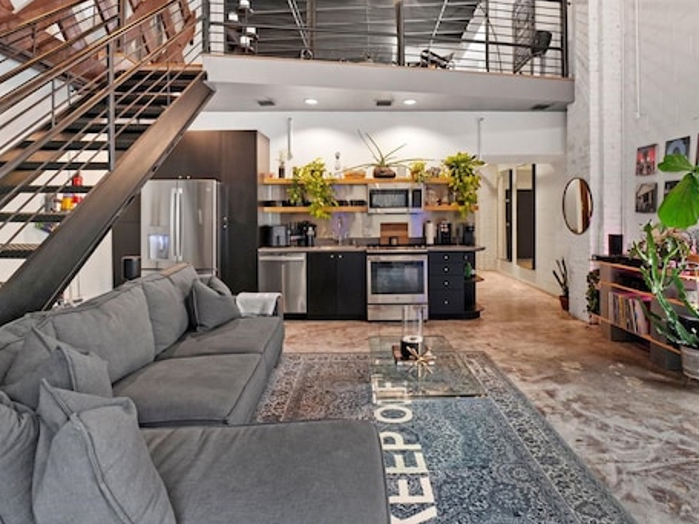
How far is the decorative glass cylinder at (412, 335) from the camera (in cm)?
337.1
